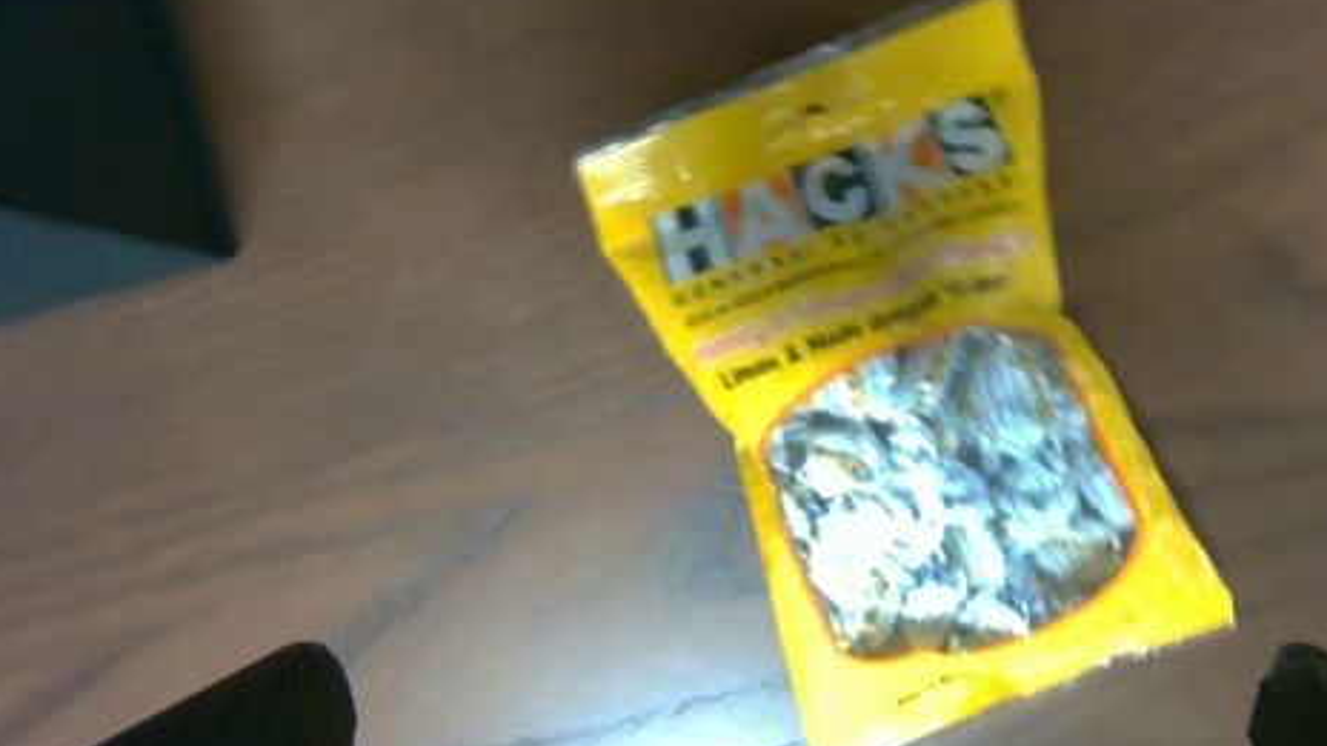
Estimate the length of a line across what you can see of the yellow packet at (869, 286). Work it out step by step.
True size ~ 16.5 cm
Opposite edges: (786, 67), (1025, 692)
Size in the image = sqrt((1025 - 786)**2 + (692 - 67)**2) = 669 px
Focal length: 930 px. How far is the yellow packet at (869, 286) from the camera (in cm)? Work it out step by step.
Distance = focal length * true size / size in the image = 930 * 16.5 / 669 = 22.9 cm
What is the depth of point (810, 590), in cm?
22.1
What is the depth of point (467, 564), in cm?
24.7
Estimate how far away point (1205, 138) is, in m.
0.249
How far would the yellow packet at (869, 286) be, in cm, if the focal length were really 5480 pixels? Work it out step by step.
Distance = focal length * true size / size in the image = 5480 * 16.5 / 669 = 135.2 cm
